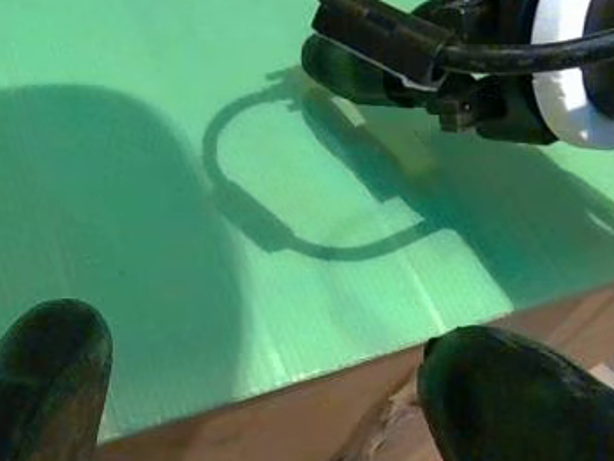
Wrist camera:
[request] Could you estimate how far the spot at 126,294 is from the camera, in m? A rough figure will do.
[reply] 0.23
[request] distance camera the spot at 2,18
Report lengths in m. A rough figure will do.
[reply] 0.28
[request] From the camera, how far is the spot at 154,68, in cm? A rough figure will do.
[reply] 28
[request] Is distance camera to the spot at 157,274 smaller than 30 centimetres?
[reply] Yes.
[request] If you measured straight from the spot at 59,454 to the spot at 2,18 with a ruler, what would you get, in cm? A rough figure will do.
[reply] 26
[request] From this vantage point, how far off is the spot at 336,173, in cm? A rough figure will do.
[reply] 27
